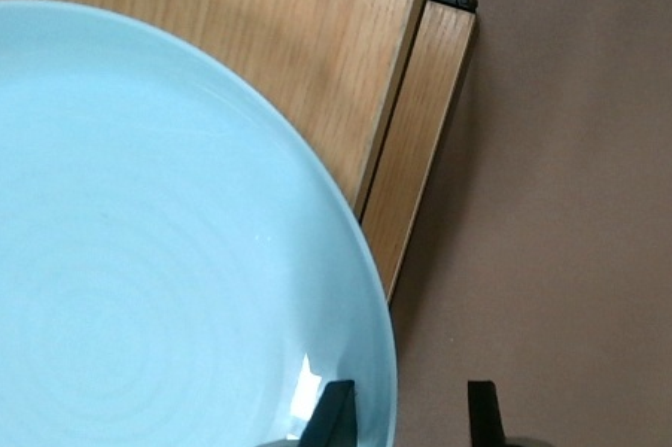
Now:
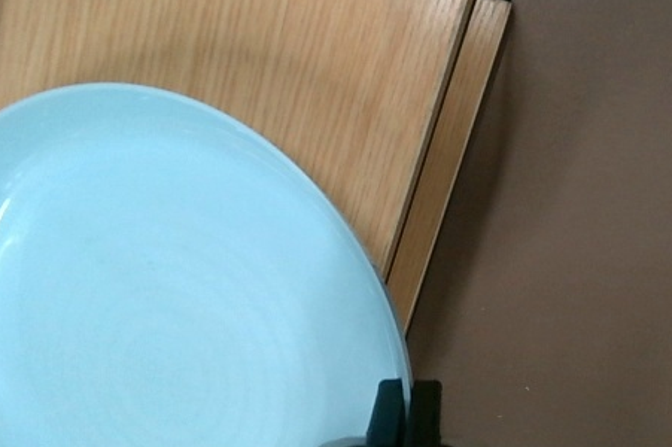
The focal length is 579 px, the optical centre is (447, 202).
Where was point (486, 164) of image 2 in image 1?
[451, 185]
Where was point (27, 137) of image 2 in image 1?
out of view
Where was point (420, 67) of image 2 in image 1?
[357, 94]
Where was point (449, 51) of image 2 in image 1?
[389, 75]
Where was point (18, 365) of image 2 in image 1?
out of view
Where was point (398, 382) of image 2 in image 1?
on the gripper
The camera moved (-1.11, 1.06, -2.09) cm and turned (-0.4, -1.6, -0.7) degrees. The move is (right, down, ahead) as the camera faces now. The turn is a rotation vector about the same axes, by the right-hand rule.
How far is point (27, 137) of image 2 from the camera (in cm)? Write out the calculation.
Same point in image 1: out of view, so can't triangulate
Depth by eye: about 15.9 cm
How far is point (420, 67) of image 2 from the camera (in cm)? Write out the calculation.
Same point in image 1: (357, 94)
Lens distortion: small
Without the rotation = (357, 94) rotated by (0.4, 1.6, 0.7) degrees = (375, 89)
Parallax in x = 375 - 420 = -45 px
Pixels from centre = 375 - 447 = -72 px
Depth = (focal length * move right - pixels from centre * move ahead) / parallax = (579 * (-1.11) - (-72) * (-2.09)) / (-45) = (-642.69 - 150.48) / (-45) = -793.17 / (-45) = 17.6 cm
